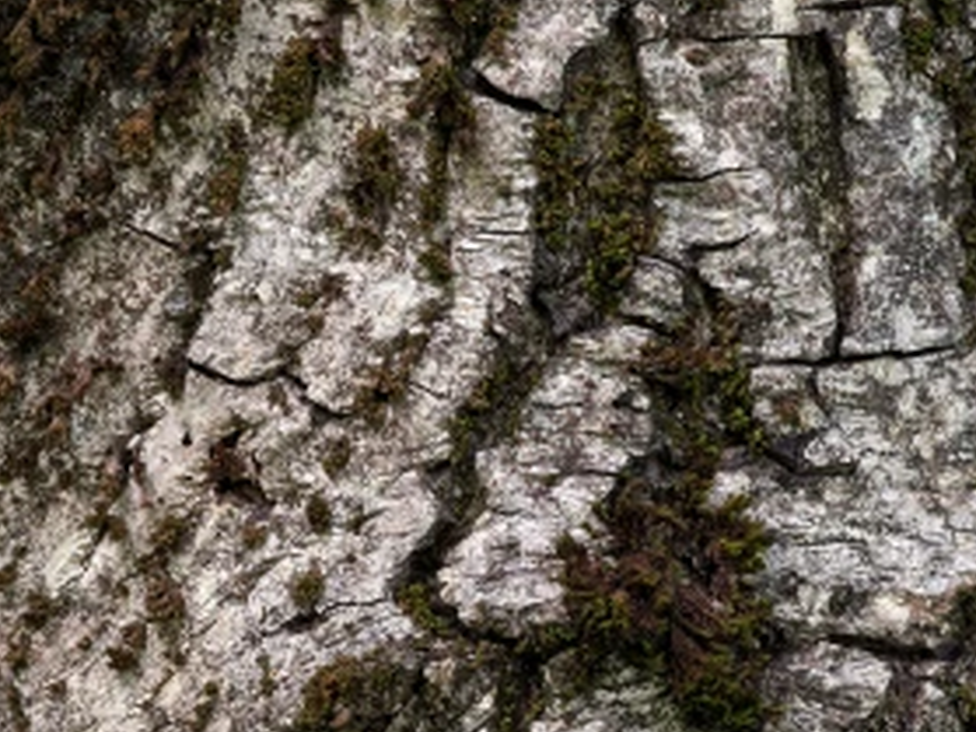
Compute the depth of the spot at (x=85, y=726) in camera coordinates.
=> 22 inches
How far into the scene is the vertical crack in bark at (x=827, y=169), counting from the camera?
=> 21 inches
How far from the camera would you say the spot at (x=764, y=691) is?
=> 21 inches
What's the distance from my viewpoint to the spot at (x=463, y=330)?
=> 21 inches
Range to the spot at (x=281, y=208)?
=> 22 inches
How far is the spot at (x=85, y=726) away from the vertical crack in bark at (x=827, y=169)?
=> 6 inches
